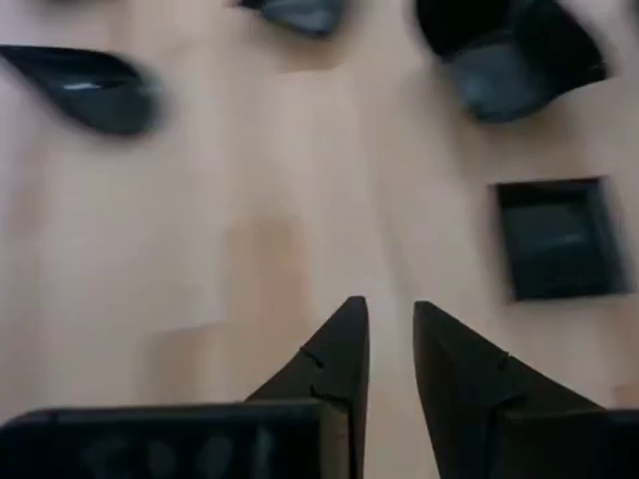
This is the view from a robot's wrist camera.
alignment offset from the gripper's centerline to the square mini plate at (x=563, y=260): right 94 millimeters, down 27 millimeters
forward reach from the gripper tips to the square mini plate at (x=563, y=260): 104 millimeters
